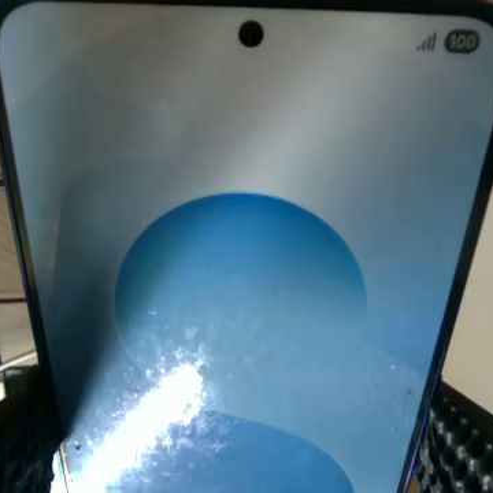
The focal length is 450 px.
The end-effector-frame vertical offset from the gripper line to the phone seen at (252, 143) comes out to 5.6 centimetres up.
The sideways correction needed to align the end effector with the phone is 0.3 centimetres to the right.
